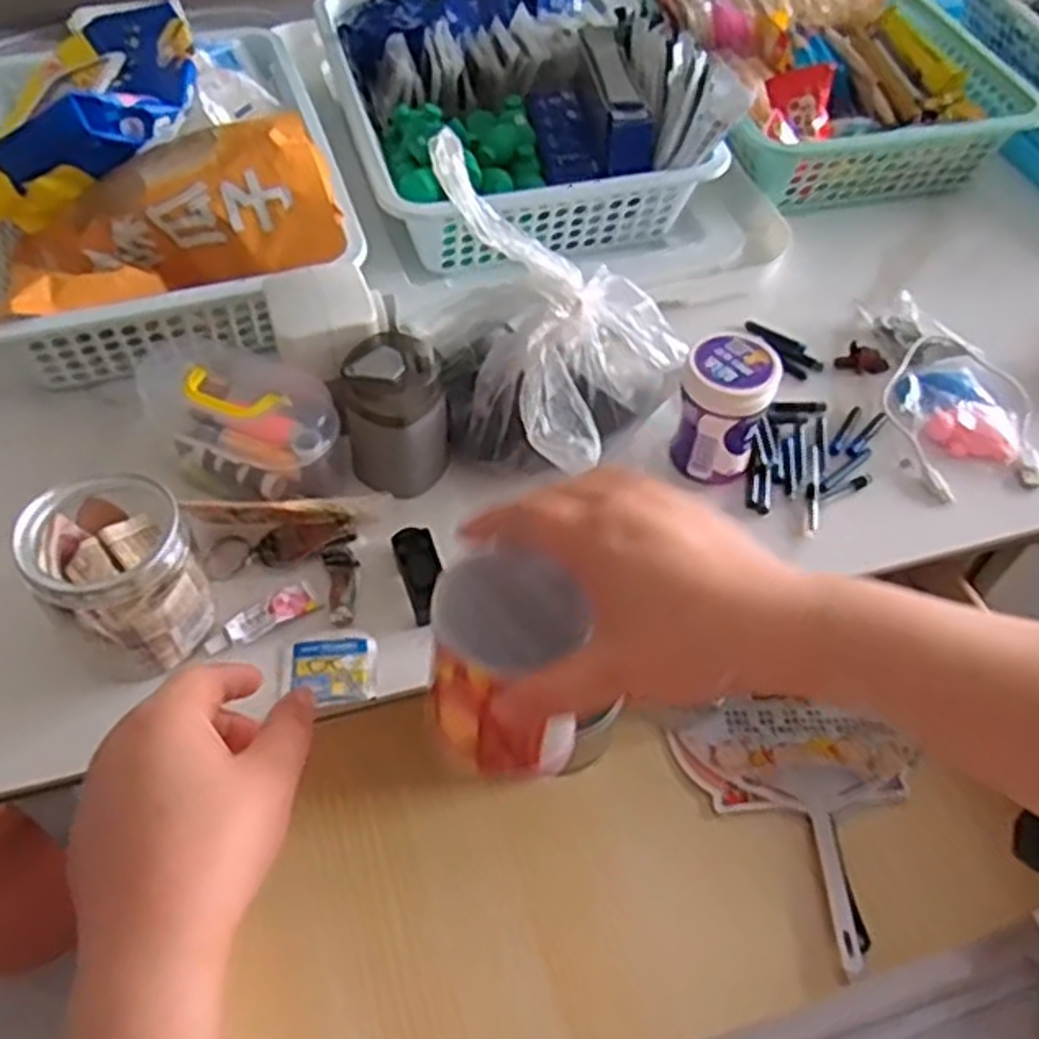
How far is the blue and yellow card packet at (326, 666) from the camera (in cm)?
48.9
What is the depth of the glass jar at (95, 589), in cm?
47.5
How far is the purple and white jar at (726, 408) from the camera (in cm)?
55.5
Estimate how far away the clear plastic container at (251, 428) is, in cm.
54.8
